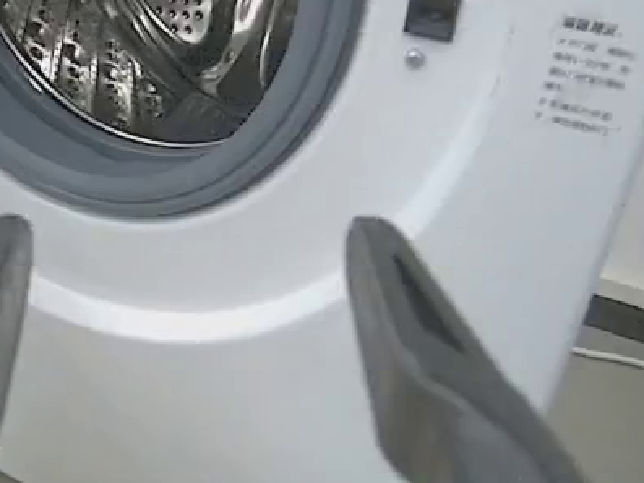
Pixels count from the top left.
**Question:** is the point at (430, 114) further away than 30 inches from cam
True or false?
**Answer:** false

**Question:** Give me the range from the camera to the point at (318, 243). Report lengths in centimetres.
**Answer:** 44.9 centimetres

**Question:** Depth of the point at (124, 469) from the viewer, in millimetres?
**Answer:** 584 millimetres

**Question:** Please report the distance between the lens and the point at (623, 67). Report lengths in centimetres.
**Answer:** 33.7 centimetres

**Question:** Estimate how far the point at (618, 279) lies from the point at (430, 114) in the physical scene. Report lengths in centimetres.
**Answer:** 64.6 centimetres

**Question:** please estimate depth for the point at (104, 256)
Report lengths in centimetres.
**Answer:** 51.4 centimetres

